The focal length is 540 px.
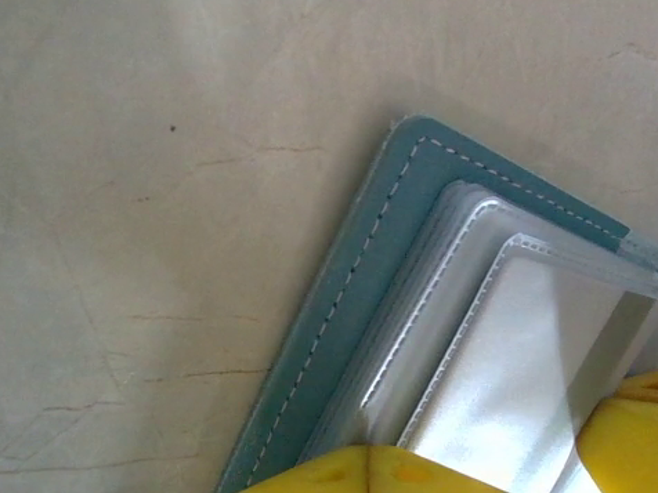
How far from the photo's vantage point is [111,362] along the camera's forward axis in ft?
0.235

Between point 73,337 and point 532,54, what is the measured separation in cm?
8.0

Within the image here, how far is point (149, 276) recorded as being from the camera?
0.070 metres

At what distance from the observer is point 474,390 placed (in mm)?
100

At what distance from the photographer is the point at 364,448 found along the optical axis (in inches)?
3.38

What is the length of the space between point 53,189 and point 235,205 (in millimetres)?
21

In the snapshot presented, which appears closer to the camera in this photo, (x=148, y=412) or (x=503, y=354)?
(x=148, y=412)

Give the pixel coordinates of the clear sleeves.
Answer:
(523, 354)

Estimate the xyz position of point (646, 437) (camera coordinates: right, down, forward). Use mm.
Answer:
(65, 39, 105)

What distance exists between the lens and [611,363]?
11.7cm

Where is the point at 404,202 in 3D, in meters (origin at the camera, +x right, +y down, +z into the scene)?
(0.011, -0.007, 0.081)

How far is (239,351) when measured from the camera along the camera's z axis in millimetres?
81

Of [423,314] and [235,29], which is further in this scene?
[423,314]

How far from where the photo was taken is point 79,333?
0.068m

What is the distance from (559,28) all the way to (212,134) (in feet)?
0.198

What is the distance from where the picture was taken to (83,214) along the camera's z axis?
0.207 feet

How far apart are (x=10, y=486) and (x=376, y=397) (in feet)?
0.171

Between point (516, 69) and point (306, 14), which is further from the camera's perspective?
point (516, 69)
